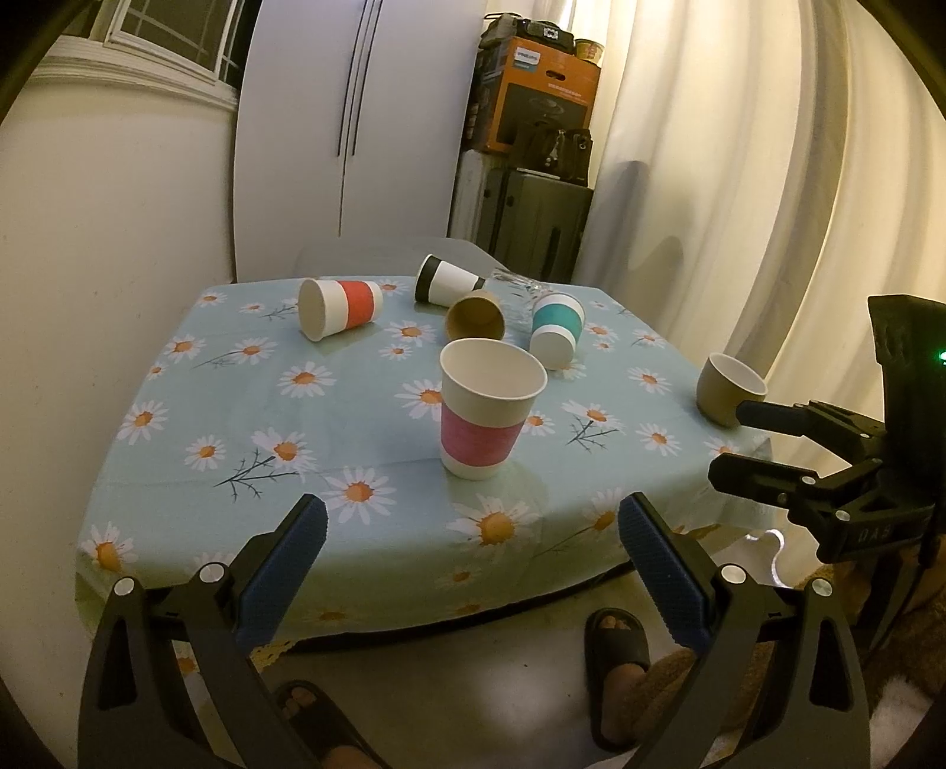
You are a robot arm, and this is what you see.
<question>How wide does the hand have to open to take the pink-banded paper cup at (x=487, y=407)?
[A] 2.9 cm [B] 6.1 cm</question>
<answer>B</answer>
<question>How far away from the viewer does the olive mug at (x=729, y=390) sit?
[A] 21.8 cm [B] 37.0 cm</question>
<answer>B</answer>
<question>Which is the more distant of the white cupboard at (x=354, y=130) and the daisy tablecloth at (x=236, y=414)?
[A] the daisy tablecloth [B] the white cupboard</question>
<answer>B</answer>
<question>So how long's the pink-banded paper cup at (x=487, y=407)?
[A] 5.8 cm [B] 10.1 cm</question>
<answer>B</answer>
